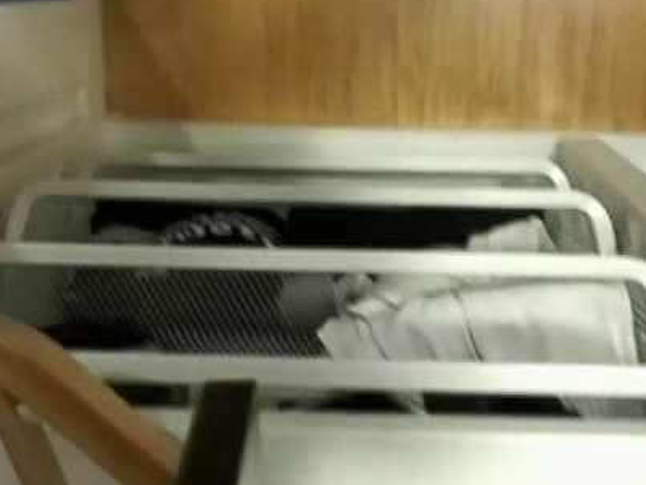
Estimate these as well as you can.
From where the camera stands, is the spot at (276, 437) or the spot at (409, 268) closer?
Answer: The spot at (276, 437).
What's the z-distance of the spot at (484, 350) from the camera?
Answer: 65.4 cm.
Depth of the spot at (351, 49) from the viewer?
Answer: 133.0 cm.
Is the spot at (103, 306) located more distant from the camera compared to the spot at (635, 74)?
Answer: No.
